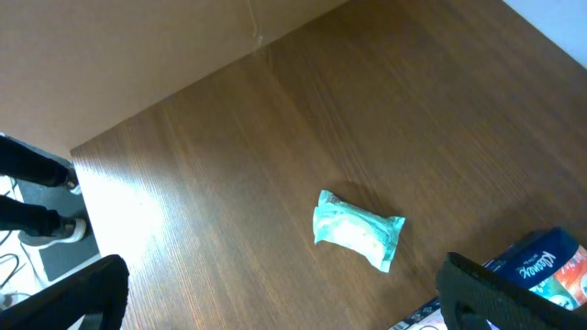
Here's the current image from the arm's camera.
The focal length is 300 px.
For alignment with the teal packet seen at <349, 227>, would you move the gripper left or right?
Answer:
right
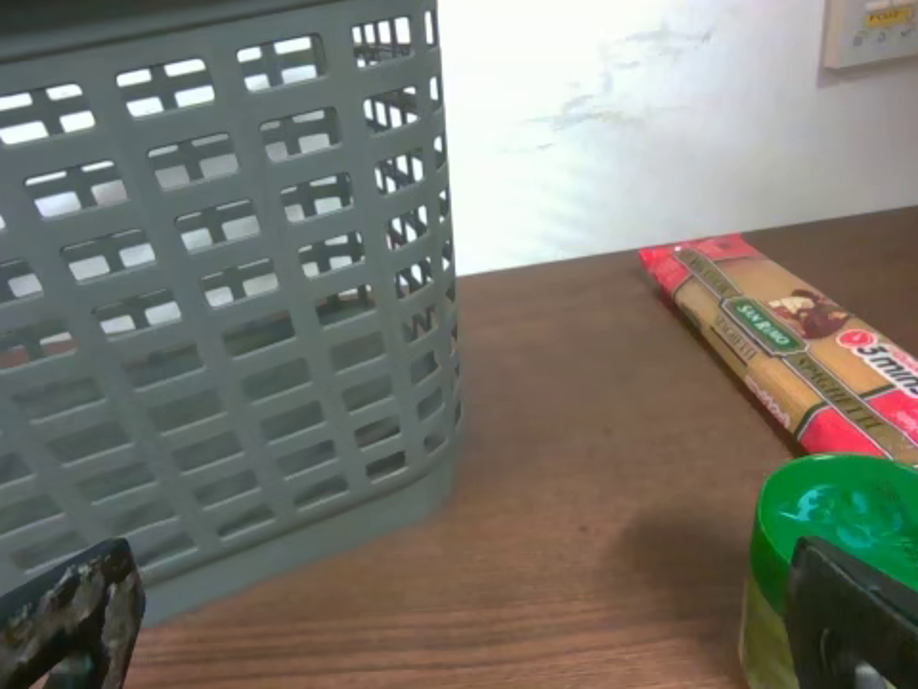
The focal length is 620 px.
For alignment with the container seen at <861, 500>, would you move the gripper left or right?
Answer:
right
